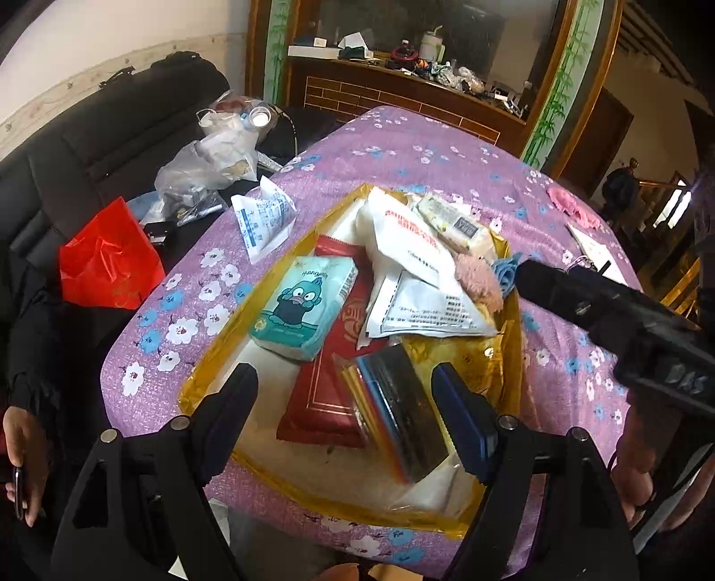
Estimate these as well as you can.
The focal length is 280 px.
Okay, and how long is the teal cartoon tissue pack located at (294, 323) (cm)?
7.5 centimeters

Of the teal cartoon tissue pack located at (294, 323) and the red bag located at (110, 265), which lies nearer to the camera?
the teal cartoon tissue pack

